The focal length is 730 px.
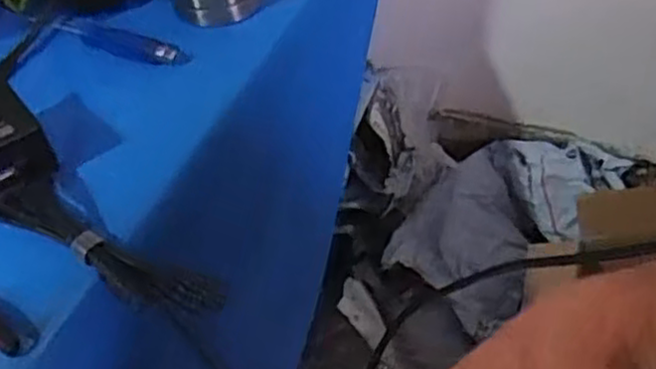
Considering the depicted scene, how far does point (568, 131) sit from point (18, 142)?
75.2cm

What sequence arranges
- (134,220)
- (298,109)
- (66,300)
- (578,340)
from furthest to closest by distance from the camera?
(298,109)
(134,220)
(66,300)
(578,340)

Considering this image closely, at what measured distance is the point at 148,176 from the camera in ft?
1.896

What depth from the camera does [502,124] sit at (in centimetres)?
103.5

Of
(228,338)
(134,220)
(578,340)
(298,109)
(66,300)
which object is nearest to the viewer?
(578,340)

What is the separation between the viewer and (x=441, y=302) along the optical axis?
979mm

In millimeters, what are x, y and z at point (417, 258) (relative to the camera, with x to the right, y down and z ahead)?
(124, 100, 1011)

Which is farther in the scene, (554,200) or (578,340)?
(554,200)

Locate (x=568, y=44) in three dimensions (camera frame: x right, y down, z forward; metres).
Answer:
(0.311, -0.181, 0.933)

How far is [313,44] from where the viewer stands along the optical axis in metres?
0.726

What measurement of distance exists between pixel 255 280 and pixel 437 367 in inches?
17.21

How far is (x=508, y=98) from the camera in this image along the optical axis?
1.014 meters

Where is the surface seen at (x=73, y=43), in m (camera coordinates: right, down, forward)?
(-0.212, -0.118, 0.614)

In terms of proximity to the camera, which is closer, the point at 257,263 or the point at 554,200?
the point at 257,263

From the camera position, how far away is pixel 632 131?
3.369ft

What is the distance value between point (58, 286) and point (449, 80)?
2.195 ft

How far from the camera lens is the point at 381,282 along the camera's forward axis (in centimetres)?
103.8

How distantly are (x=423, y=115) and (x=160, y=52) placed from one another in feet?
1.617

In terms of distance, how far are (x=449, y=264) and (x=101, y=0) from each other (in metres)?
0.546

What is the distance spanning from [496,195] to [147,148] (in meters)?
0.554

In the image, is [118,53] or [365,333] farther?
[365,333]

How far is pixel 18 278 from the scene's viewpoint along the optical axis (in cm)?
46.4

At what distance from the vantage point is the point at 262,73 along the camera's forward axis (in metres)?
0.674
